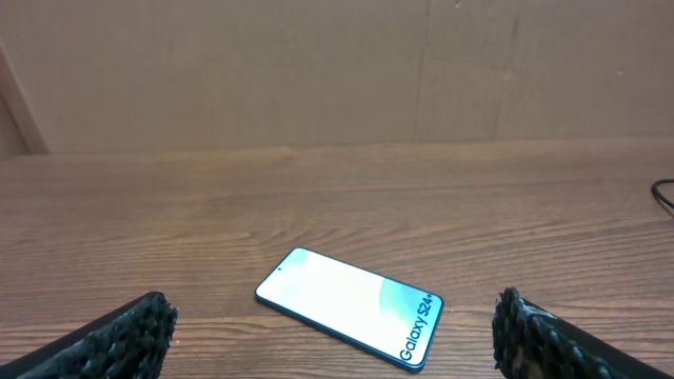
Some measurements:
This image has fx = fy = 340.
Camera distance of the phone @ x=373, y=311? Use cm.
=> roughly 28.2 cm
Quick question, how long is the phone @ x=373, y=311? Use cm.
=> roughly 15.0 cm
